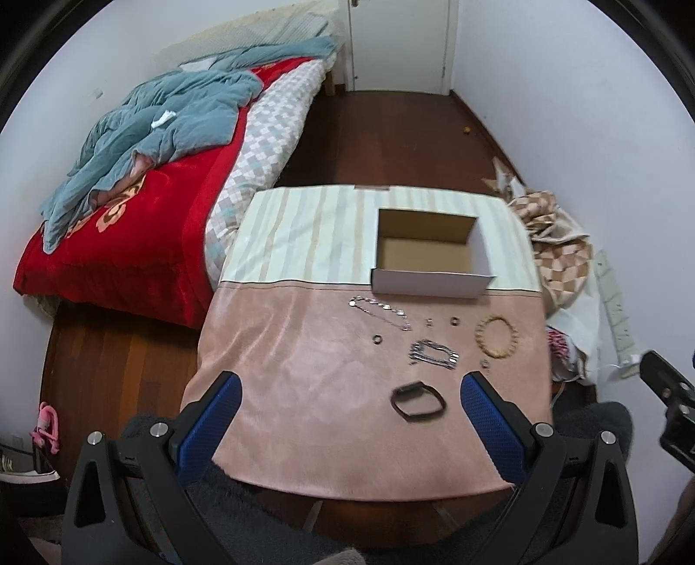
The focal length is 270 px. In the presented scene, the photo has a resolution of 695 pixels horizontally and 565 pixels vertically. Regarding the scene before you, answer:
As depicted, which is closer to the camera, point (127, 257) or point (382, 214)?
point (382, 214)

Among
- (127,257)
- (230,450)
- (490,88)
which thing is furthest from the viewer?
(490,88)

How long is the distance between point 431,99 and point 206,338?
2.362m

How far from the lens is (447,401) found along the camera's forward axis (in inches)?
12.87

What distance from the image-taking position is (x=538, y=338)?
1.168 feet

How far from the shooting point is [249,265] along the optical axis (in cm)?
44.5

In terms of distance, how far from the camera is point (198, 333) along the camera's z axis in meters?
0.869

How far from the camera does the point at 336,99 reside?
1.738 m

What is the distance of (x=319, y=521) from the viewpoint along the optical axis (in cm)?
58.2

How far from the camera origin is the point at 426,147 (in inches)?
52.34

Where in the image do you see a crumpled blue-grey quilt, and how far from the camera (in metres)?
[161,131], 0.557 metres

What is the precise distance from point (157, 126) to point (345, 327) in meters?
0.880

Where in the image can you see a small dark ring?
(377, 339)

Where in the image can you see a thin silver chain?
(380, 309)

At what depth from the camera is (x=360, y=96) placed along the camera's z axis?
1753mm

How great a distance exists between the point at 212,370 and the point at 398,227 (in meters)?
0.378

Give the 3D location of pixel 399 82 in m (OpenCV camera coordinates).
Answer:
(0.432, -1.829, 1.728)

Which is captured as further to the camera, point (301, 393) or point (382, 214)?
point (382, 214)

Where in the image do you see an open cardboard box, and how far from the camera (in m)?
(428, 261), 0.433 m

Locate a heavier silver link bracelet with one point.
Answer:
(433, 354)

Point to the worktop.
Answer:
(304, 391)

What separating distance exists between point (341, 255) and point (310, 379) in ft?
0.685

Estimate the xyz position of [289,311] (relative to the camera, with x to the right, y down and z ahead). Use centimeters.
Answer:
(-9.1, 2.4, 40.1)
